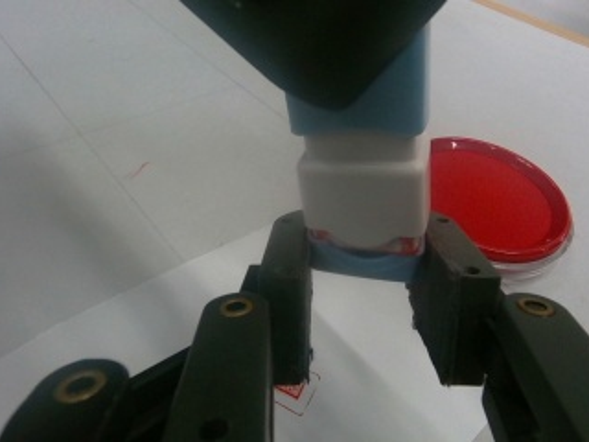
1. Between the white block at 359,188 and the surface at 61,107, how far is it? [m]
0.197 m.
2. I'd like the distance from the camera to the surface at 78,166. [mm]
184 mm.
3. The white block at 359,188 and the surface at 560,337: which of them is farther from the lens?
The white block at 359,188.
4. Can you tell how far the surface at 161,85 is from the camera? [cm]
23.5 cm.
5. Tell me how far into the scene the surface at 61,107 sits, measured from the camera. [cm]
21.4 cm.
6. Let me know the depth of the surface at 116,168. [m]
0.185 m.
